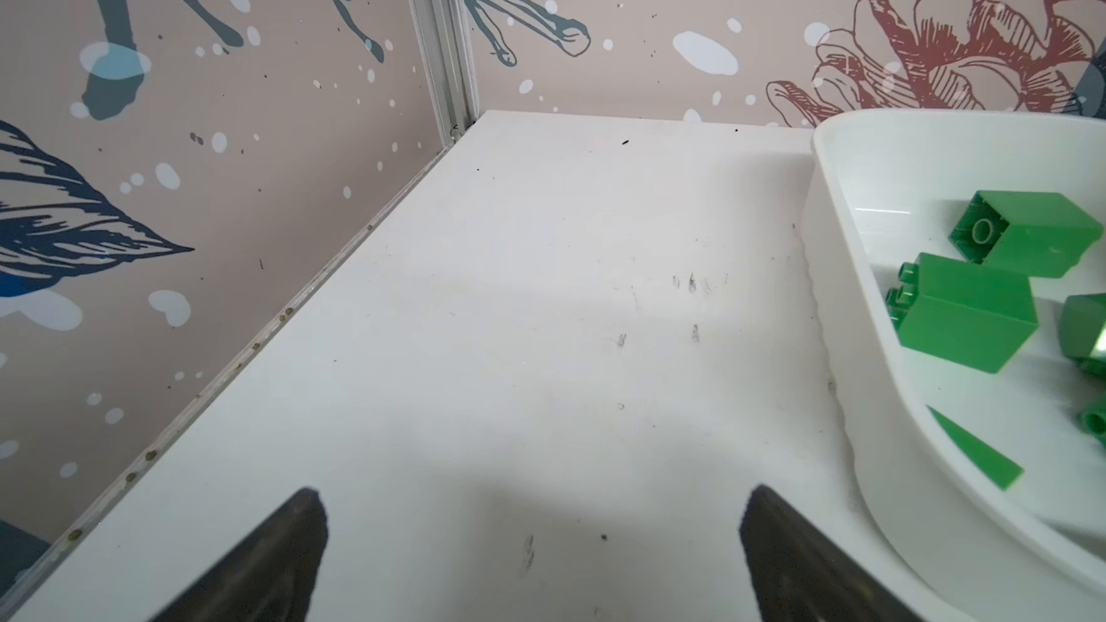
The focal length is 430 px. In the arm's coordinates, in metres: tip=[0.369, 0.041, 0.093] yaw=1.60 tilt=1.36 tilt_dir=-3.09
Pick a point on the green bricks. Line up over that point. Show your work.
Green bricks: pixel (966, 312)
Spot straight below the gripper: (546, 621)
Offset right in the image ≈ 0.187 m
Offset up in the image ≈ 0.087 m
Image right, in the arm's axes = (cos(yaw), sin(yaw)) = (cos(1.60), sin(1.60)) = (-0.029, 1.000)
Image up, in the arm's axes = (-sin(yaw), cos(yaw)) = (-1.000, -0.029)
Move = offset right · image right + offset up · image up = 0.187 · (-0.029, 1.000) + 0.087 · (-1.000, -0.029) = (-0.092, 0.184) m
Target = tip + move = (0.369, 0.041) + (-0.092, 0.184) = (0.277, 0.225) m
Length of the move = √((-0.092)² + 0.184²) = 0.206 m
Lined up before moving (within 0.02 m)? 0.206 ≥ 0.02, so no
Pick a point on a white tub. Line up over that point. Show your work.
White tub: pixel (843, 259)
Spot straight below the gripper: (546, 621)
Offset right in the image ≈ 0.131 m
Offset up in the image ≈ 0.095 m
Image right, in the arm's axes = (cos(yaw), sin(yaw)) = (cos(1.60), sin(1.60)) = (-0.029, 1.000)
Image up, in the arm's axes = (-sin(yaw), cos(yaw)) = (-1.000, -0.029)
Move = offset right · image right + offset up · image up = 0.131 · (-0.029, 1.000) + 0.095 · (-1.000, -0.029) = (-0.099, 0.128) m
Target = tip + move = (0.369, 0.041) + (-0.099, 0.128) = (0.270, 0.169) m
Length of the move = √((-0.099)² + 0.128²) = 0.162 m
Lined up before moving (within 0.02 m)? 0.162 ≥ 0.02, so no
